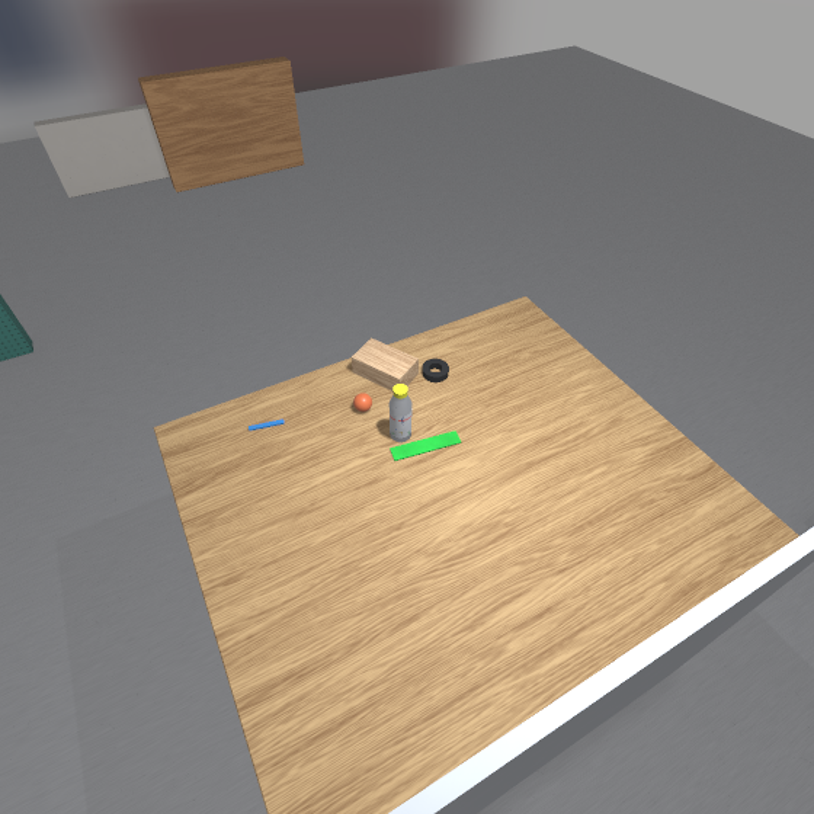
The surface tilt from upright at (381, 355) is 90 degrees.
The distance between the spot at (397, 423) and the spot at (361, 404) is 117 mm.
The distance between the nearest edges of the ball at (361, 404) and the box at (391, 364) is 60 mm.
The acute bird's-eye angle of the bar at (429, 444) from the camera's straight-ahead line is 71 degrees.
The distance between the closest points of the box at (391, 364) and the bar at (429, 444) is 144 mm.
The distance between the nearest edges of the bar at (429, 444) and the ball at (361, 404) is 111 mm.
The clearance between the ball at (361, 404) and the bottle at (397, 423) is 68 mm.
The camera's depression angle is 48 degrees.
